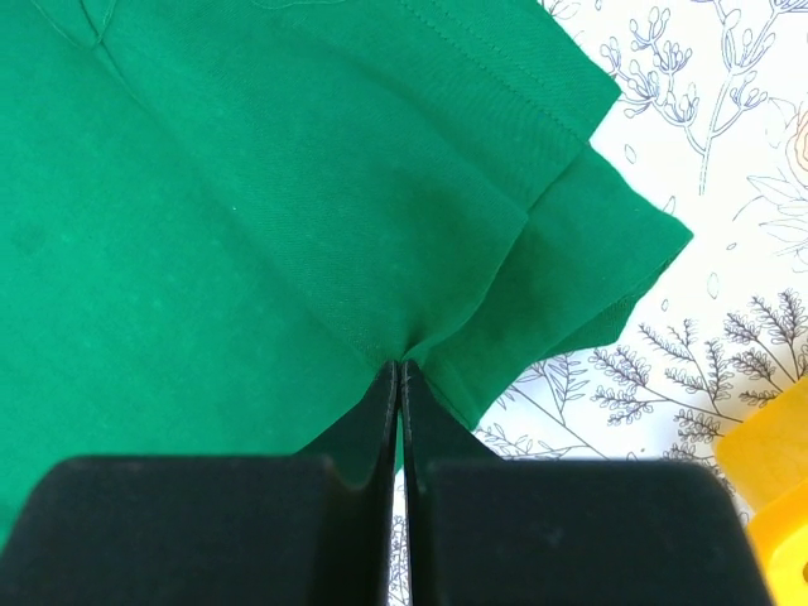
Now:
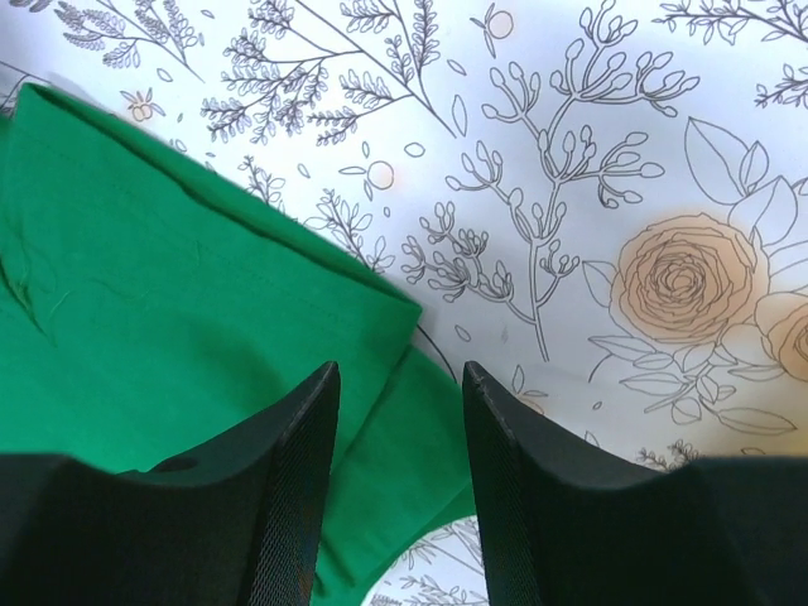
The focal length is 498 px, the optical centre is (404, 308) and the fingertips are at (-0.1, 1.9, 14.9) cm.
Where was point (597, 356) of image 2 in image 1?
[749, 196]
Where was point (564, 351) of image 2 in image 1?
[720, 186]
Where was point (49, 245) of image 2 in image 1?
out of view
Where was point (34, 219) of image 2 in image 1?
out of view
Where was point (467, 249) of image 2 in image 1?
[666, 63]
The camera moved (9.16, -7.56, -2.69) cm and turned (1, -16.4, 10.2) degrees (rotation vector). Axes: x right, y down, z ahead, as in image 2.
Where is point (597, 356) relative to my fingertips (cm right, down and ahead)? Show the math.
Match in image 1: (749, 196)
Lens distortion: small
Corrected for the turn = (749, 196) rotated by (-1, 16.4, -10.2) degrees = (980, 82)
Shift in x = 980 - 597 = 383 px
Pixels from centre = 980 - 404 = 576 px
Depth = (focal length * move right - pixels from centre * move ahead) / shift = (498 * 9.16 - 576 * (-2.69)) / 383 = (4561.68 - (-1549.44)) / 383 = 6111.12 / 383 = 16.0 cm
Right of the camera = (x - centre x) * depth / focal length = (597 - 404) * 16.0 / 498 = 6.2 cm
Down from the camera = (y - centre y) * depth / focal length = (356 - 308) * 16.0 / 498 = 1.5 cm
From the fingertips = (right, down, depth) - fingertips = (6.2, 1.5, 16.0) - (-0.1, 1.9, 14.9) = (6.3, -0.4, 1.1) cm
Would the fingertips close on that exact spot? no
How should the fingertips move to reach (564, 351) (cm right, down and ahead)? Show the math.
Match in image 1: (720, 186)
Lens distortion: small
Corrected for the turn = (720, 186) rotated by (-1, 16.4, -10.2) degrees = (931, 81)
Shift in x = 931 - 564 = 367 px
Pixels from centre = 931 - 404 = 527 px
Depth = (focal length * move right - pixels from centre * move ahead) / shift = (498 * 9.16 - 527 * (-2.69)) / 367 = (4561.68 - (-1417.63)) / 367 = 5979.31 / 367 = 16.3 cm
Right of the camera = (x - centre x) * depth / focal length = (564 - 404) * 16.3 / 498 = 5.2 cm
Down from the camera = (y - centre y) * depth / focal length = (351 - 308) * 16.3 / 498 = 1.4 cm
From the fingertips = (right, down, depth) - fingertips = (5.2, 1.4, 16.3) - (-0.1, 1.9, 14.9) = (5.3, -0.5, 1.4) cm
Would the fingertips close on that exact spot? no
